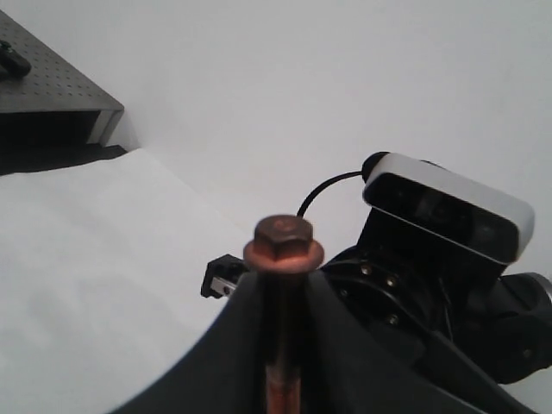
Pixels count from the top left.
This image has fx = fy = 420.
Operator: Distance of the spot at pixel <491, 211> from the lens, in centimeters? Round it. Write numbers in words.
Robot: Eighteen centimetres
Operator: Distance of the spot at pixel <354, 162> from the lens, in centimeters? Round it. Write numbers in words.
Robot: Seventy-two centimetres
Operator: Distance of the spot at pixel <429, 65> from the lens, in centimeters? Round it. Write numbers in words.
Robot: Sixty-seven centimetres
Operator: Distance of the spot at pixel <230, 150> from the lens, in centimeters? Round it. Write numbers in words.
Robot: Seventy-eight centimetres
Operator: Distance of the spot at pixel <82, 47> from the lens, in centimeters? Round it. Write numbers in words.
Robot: Eighty centimetres
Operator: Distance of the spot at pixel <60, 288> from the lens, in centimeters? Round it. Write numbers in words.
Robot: Forty-four centimetres
